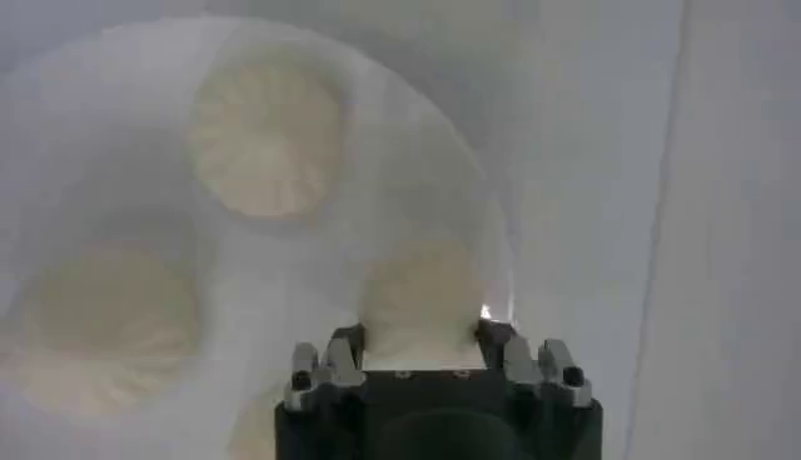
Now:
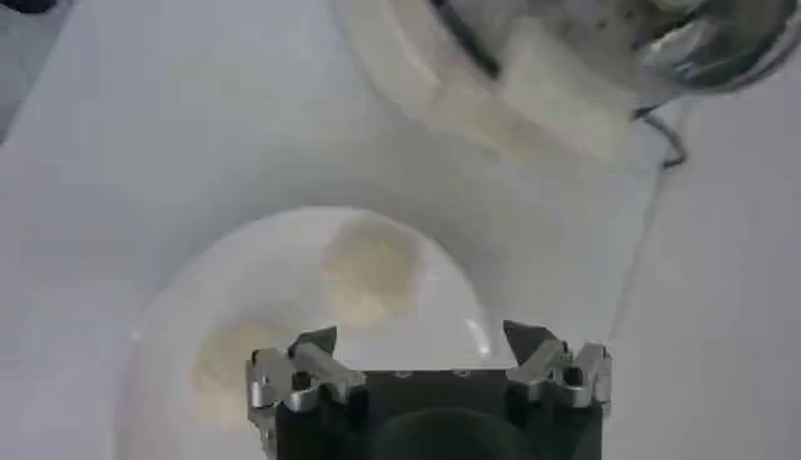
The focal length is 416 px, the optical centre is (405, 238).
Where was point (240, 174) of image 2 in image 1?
out of view
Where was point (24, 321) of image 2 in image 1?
out of view
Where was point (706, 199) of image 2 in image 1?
out of view
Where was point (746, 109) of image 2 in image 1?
out of view
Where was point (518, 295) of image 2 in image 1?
[519, 117]
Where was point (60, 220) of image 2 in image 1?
out of view
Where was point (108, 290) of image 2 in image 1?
out of view
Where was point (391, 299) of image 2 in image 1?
[319, 157]
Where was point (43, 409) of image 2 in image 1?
out of view
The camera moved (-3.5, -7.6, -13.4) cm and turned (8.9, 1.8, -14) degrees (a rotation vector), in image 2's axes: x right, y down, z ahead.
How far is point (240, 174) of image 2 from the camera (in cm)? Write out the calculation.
Match in image 1: out of view, so can't triangulate
Estimated depth ~ 33.6 cm
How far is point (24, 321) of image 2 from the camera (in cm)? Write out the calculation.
Match in image 1: out of view, so can't triangulate
Estimated depth ~ 28.6 cm
